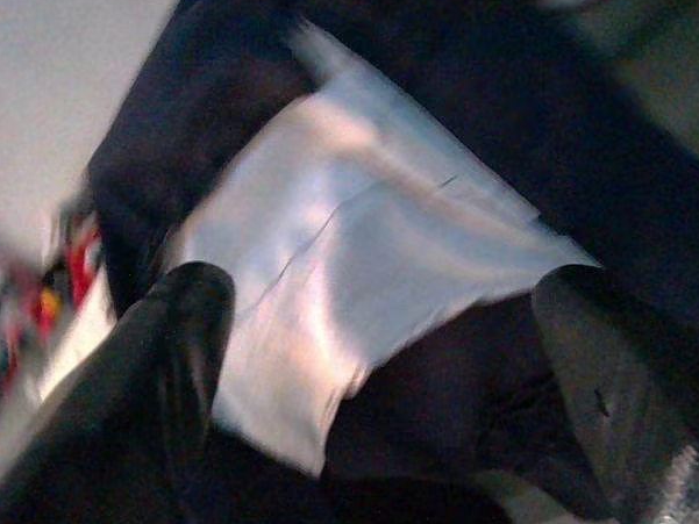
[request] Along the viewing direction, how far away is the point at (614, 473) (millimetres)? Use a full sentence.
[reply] The z-distance from the camera to the point at (614, 473) is 69 millimetres.
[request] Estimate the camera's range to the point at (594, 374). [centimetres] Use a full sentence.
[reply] From where the picture was taken, the point at (594, 374) is about 7.5 centimetres away.
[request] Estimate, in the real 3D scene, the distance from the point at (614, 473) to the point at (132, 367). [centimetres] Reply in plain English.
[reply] Straight-line distance, the point at (614, 473) to the point at (132, 367): 7.1 centimetres.
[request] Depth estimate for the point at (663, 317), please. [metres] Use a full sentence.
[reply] The point at (663, 317) sits 0.072 metres from the camera.
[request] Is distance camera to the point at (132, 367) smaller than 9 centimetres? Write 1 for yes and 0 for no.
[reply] 1
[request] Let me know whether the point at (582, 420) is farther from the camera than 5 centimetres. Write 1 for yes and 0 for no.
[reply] 1
